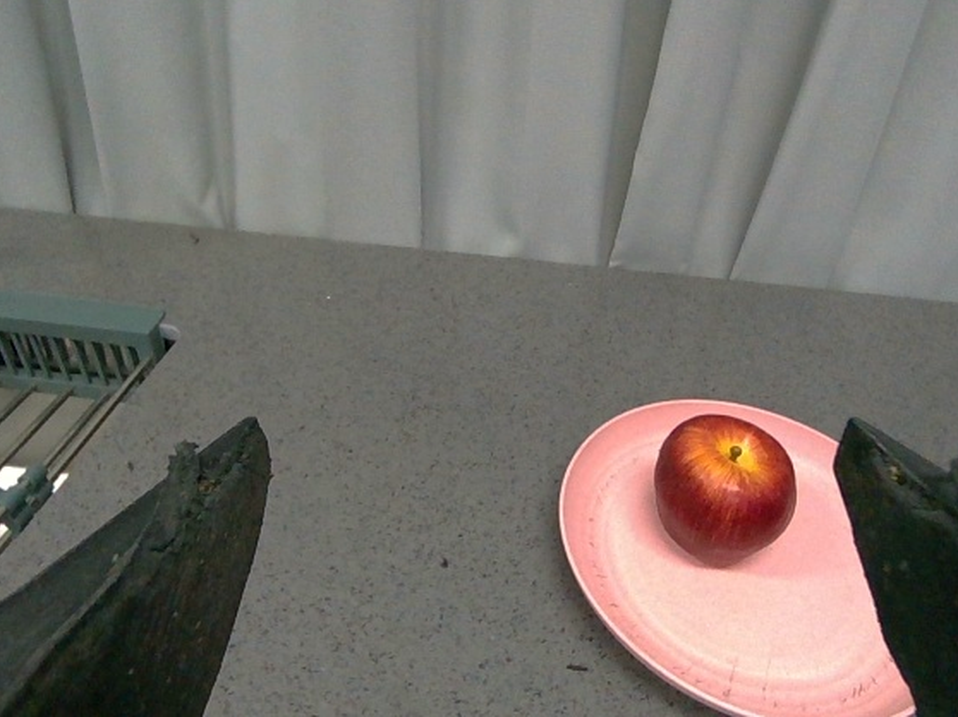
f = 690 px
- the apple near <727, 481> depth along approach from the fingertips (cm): 20.0
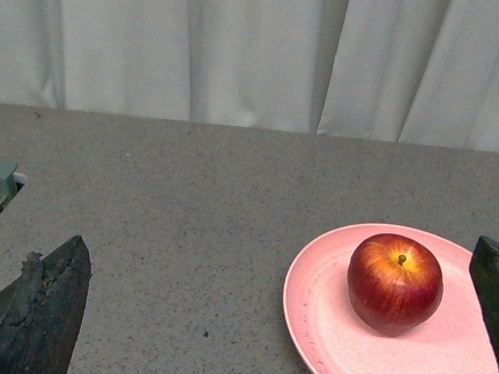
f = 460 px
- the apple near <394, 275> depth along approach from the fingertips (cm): 20.3
